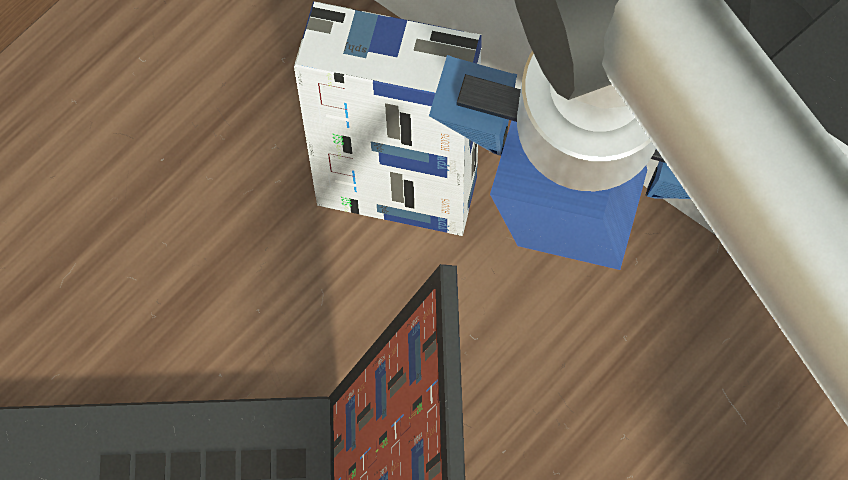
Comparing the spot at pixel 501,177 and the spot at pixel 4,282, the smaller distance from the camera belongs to the spot at pixel 501,177.
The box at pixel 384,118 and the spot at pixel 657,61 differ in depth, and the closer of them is the spot at pixel 657,61.
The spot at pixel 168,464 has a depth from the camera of 98.0 cm.
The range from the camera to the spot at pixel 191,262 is 103.9 cm.
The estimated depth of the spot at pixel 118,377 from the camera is 101.2 cm.
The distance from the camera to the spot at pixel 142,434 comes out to 98.7 cm.
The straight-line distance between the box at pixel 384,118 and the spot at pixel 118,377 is 22.2 cm.
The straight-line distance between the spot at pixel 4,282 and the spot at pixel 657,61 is 54.8 cm.
